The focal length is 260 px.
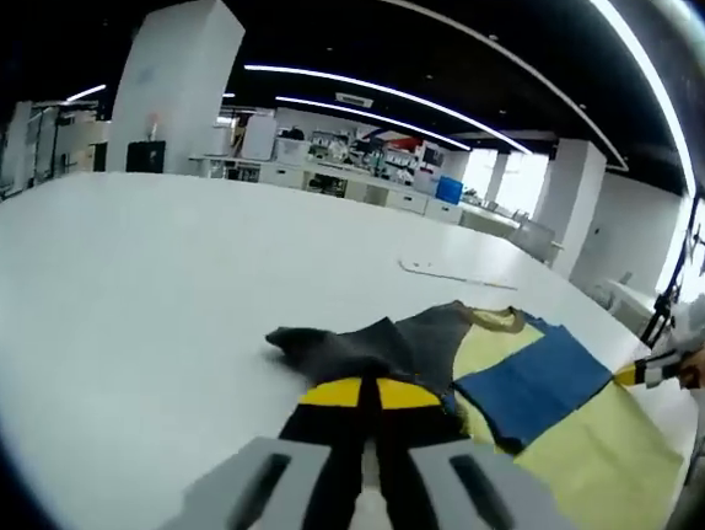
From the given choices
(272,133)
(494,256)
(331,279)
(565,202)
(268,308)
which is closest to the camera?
(268,308)

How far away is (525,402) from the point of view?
184 mm

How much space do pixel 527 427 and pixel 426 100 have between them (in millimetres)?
5007

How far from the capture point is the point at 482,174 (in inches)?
221.40

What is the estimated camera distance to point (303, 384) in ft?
0.616

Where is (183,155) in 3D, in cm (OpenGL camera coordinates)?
(-177.7, 114.5, -210.9)

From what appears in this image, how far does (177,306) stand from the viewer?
23.1 centimetres

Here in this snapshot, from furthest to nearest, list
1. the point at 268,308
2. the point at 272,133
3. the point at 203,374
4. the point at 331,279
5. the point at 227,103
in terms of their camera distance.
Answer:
the point at 227,103 → the point at 272,133 → the point at 331,279 → the point at 268,308 → the point at 203,374

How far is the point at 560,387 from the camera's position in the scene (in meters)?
0.206

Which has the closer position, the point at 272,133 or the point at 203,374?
the point at 203,374

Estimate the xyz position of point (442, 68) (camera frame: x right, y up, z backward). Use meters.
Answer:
(1.258, 2.878, -2.791)

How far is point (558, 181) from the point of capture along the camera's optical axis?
3.074 metres

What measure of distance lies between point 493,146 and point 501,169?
0.658 m

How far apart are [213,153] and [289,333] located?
253.1 cm

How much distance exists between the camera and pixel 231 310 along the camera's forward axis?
0.249 meters

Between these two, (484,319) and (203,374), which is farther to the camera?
(484,319)

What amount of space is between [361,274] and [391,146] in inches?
251.82

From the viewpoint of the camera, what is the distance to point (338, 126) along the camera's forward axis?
5977mm

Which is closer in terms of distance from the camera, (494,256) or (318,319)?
(318,319)

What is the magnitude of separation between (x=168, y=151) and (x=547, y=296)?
2968 mm

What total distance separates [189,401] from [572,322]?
0.627 metres

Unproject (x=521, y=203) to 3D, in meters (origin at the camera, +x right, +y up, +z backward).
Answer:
(3.561, 1.338, -4.544)

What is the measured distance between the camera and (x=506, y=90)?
2642mm
